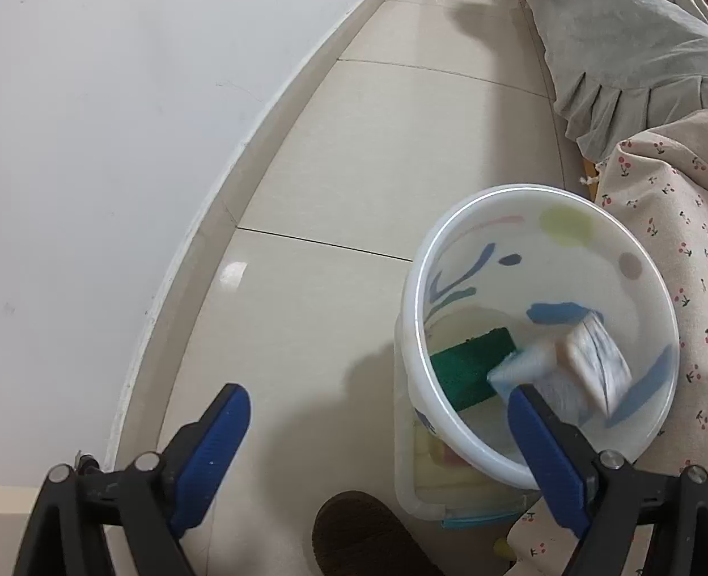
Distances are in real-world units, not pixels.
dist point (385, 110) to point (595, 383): 0.680 m
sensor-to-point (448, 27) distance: 0.896 m
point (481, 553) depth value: 0.337 m
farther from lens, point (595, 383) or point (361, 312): point (361, 312)
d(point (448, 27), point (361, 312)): 1.032 m
